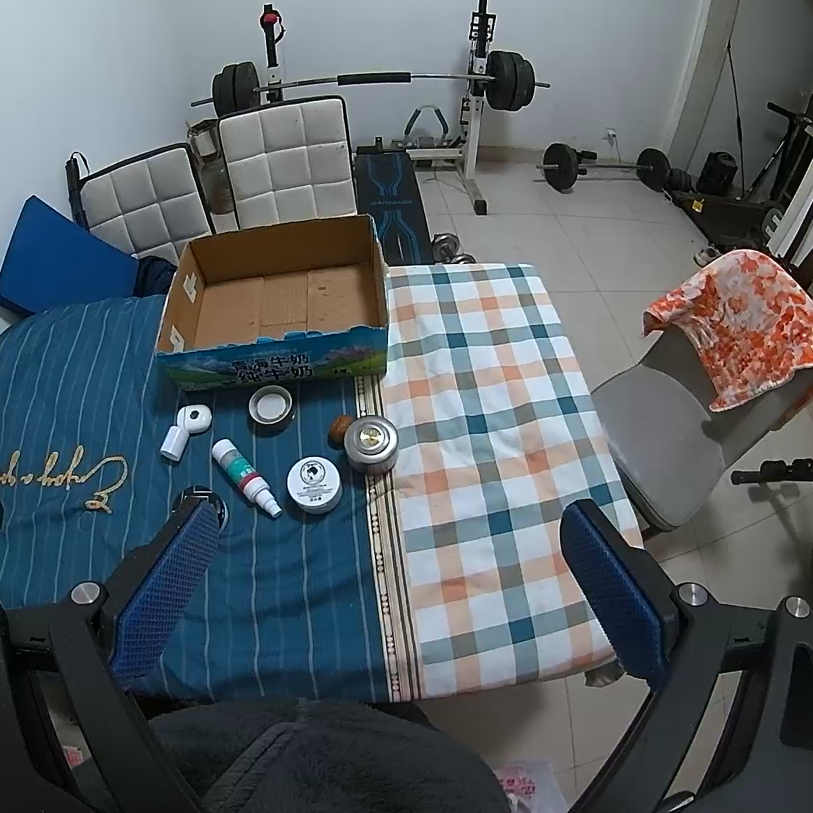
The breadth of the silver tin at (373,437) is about 6.8 cm.
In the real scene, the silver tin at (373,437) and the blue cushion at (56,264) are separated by 93.6 cm, point to point.
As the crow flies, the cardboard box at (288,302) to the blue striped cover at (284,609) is 50.3 cm.
